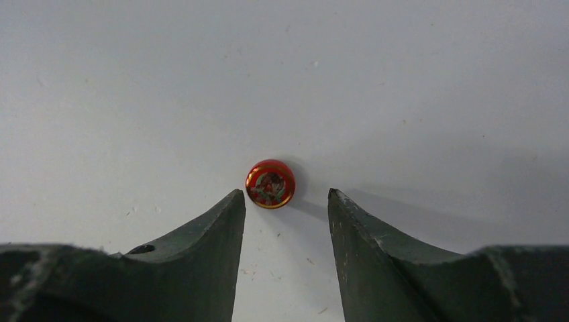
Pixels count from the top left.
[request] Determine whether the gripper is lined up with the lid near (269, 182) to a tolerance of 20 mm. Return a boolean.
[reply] true
